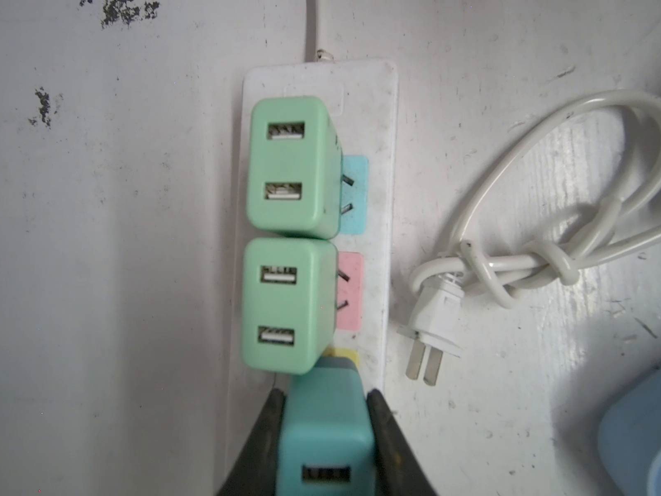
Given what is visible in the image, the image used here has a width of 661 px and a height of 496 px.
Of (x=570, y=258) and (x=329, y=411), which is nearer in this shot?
(x=329, y=411)

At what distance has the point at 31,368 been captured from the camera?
206 millimetres

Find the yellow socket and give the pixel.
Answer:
(348, 354)

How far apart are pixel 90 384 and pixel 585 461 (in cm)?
30.0

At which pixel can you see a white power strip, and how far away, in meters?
[376, 128], 0.127 meters

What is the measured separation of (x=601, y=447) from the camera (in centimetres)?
13.4

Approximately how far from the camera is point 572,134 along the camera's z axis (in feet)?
0.46

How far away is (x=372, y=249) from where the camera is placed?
128mm

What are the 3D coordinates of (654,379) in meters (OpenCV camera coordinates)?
(0.145, 0.055, 0.129)

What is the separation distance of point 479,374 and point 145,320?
0.21 metres

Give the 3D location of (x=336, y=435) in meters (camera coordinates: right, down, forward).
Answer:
(0.001, 0.043, 0.070)

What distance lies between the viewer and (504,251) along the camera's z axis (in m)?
0.14

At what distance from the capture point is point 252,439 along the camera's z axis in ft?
0.23

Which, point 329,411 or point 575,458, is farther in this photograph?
point 575,458

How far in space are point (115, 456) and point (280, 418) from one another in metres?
0.20

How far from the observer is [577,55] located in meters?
0.14

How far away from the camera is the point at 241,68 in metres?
0.17

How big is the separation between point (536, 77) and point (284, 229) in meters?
0.15

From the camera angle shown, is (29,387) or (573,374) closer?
(573,374)

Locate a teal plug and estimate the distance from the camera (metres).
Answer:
[324, 433], 0.070 metres
